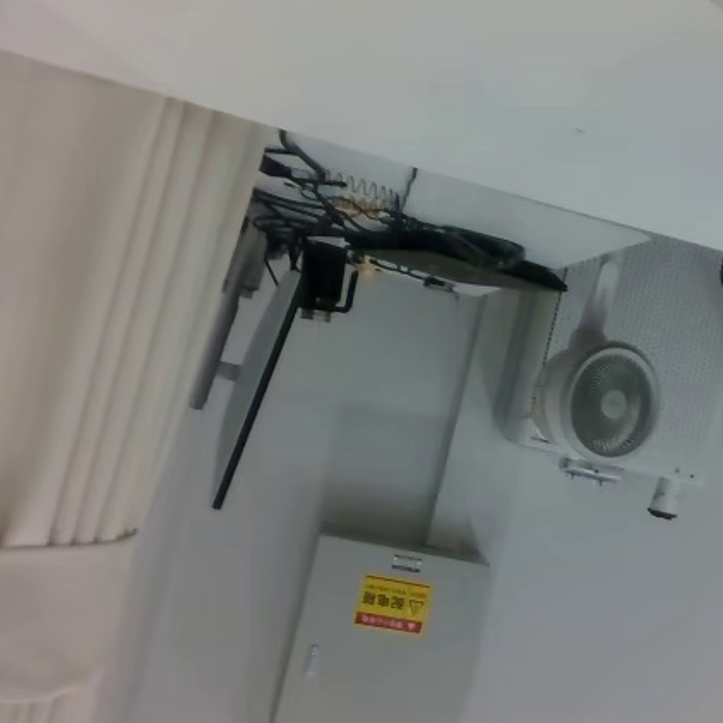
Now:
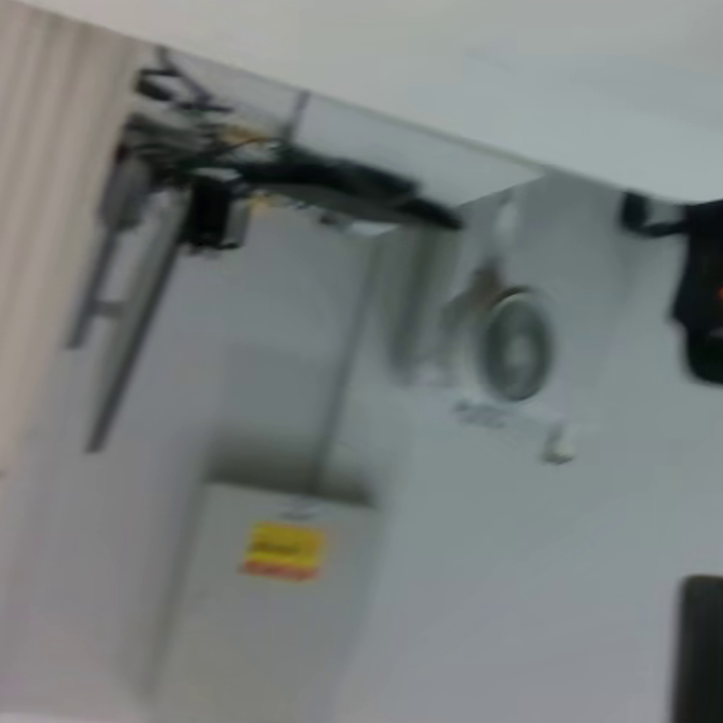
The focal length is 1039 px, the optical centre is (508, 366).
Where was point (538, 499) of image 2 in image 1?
[643, 557]
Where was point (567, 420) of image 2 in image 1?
[671, 476]
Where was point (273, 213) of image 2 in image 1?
[380, 277]
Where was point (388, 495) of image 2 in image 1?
[494, 550]
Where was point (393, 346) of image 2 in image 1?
[496, 404]
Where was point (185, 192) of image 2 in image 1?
[298, 259]
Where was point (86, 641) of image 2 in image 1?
[203, 692]
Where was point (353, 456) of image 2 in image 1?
[458, 512]
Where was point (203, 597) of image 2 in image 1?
[313, 650]
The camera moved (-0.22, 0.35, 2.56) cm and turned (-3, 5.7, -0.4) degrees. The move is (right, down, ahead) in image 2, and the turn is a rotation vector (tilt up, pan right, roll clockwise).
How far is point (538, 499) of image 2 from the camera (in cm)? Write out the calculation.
In image 1: (643, 557)
Lens distortion: small
With the camera's turn undone = (643, 557) rotated by (3, -5.7, 0.4) degrees = (537, 501)
Shift in y = 501 - 499 = 2 px, too small to triangulate
Depth by eye ~ 263.2 cm
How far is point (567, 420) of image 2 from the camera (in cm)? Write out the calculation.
In image 1: (671, 476)
Lens distortion: small
With the camera's turn undone = (671, 476) rotated by (3, -5.7, 0.4) degrees = (565, 421)
Shift in x = 565 - 567 = -2 px, too small to triangulate
Depth by eye ~ 259.5 cm
